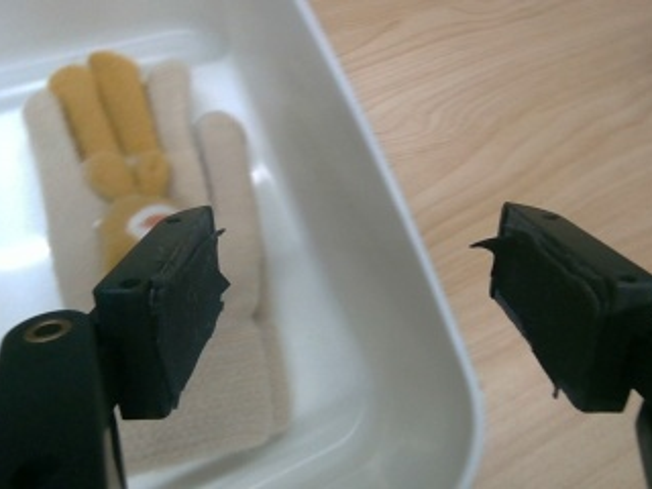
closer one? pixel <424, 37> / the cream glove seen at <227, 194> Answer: the cream glove seen at <227, 194>
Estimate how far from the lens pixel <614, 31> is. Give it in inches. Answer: roughly 13.6 in
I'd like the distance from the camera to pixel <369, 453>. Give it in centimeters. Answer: roughly 22.0 cm
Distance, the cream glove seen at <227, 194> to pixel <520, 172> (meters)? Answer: roughly 0.190 m
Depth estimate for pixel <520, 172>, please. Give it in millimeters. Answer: roughly 288 mm
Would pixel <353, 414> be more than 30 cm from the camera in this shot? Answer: no
